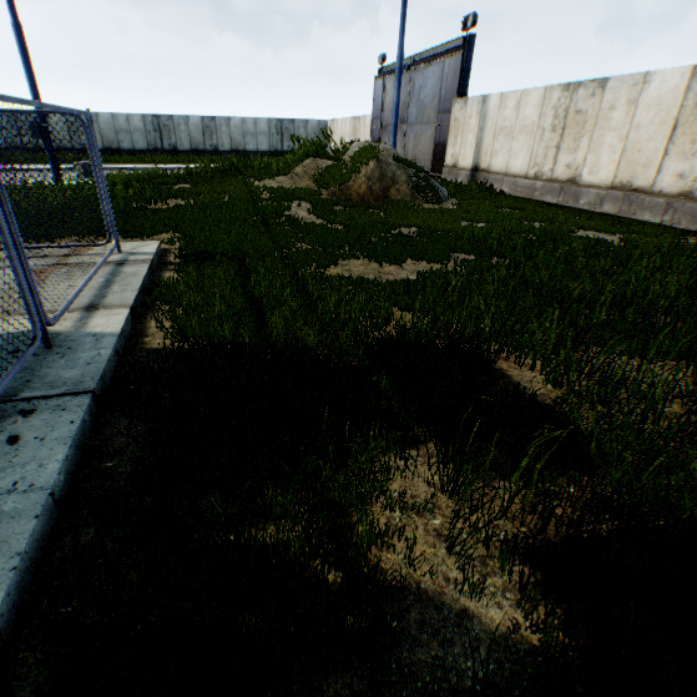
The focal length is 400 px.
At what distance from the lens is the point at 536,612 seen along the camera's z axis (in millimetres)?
1965

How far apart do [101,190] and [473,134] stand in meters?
16.8

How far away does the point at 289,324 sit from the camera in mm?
4456

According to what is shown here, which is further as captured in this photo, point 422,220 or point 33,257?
point 422,220

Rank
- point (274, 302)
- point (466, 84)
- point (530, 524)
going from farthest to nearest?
point (466, 84) → point (274, 302) → point (530, 524)

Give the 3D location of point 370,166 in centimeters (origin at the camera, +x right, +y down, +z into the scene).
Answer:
(72, -614, 1338)

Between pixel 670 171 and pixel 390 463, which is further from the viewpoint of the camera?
pixel 670 171

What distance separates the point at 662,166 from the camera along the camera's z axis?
1090 cm

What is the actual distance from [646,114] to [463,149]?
8.73 metres

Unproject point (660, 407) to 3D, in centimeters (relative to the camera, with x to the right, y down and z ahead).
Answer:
(240, 45, 323)

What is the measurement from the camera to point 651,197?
1123 cm

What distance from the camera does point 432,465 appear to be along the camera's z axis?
266cm

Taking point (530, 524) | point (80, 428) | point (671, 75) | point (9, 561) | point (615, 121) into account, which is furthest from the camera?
point (615, 121)

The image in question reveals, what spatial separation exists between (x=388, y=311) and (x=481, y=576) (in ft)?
10.6

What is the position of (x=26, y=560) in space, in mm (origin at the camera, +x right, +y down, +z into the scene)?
(-1650, 1083, 1978)

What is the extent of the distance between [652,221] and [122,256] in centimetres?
1316

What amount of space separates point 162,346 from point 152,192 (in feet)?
27.8

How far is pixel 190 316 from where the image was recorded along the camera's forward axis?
178 inches

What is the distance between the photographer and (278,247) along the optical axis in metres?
7.45

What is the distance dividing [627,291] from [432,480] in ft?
13.9

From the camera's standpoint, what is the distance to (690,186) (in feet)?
34.0

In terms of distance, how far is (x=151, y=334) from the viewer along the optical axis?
178 inches

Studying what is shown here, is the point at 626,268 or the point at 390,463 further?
the point at 626,268
